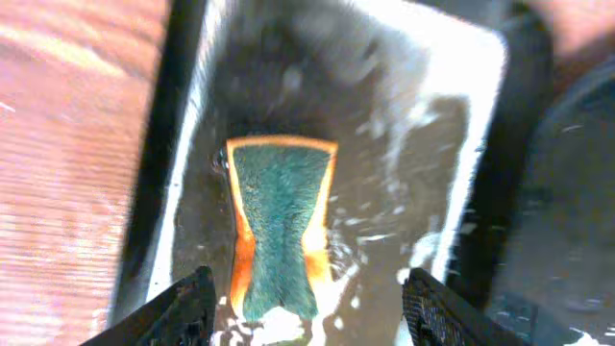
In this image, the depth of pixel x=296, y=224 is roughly 14.8 cm.
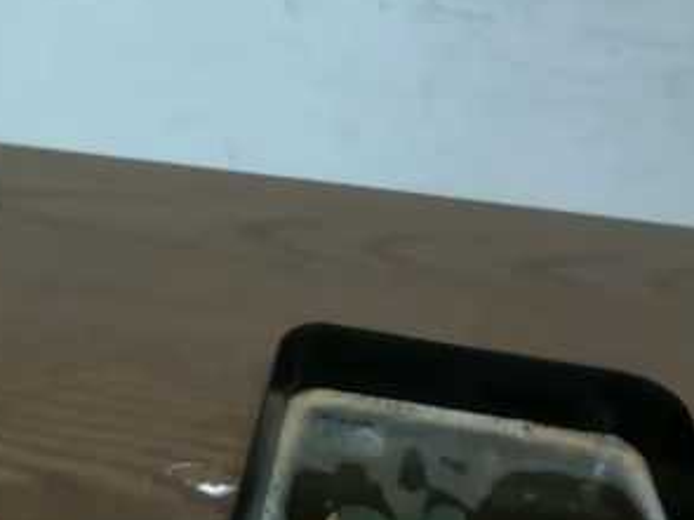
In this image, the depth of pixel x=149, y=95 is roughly 55.5 cm.
